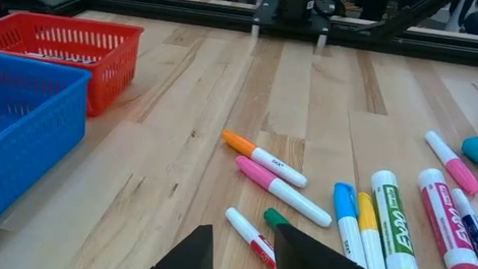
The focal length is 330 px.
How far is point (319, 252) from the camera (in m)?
0.08
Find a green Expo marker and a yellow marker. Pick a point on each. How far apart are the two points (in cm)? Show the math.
Green Expo marker: at (396, 239), depth ≈ 20.3 cm
Yellow marker: at (371, 241), depth ≈ 20.8 cm
Offset across the image ≈ 1.3 cm
Depth offset = 20.8 - 20.3 = 0.5 cm
Straight-line distance = √(offset across the image² + depth offset²) = √(1.3² + 0.5²) = 1.4 cm
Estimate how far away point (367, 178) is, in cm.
27.3
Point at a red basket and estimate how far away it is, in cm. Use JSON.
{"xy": [94, 46], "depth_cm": 37.2}
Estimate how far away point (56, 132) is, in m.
0.24
